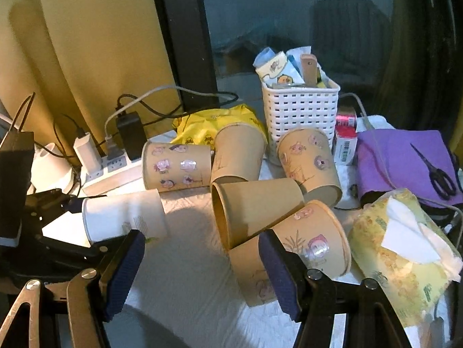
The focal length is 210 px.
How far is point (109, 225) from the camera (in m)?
0.190
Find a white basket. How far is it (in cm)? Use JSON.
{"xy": [291, 108], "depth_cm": 23.0}
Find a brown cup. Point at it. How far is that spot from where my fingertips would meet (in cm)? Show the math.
Where the fingertips would meet: pixel (202, 234), depth ≈ 12.9 cm
Brown cup: pixel (171, 167), depth ≈ 24.8 cm
Forward = object depth - fingertip depth = 24.8 - 12.9 = 11.9 cm
Right of the fingertips ≈ -3.7 cm
Down from the fingertips ≈ -4.8 cm
Total distance = √(forward² + right² + down²) = √(11.9² + (-3.7)² + (-4.8)²) = 13.4 cm
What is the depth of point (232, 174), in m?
0.218
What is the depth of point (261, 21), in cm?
30.3
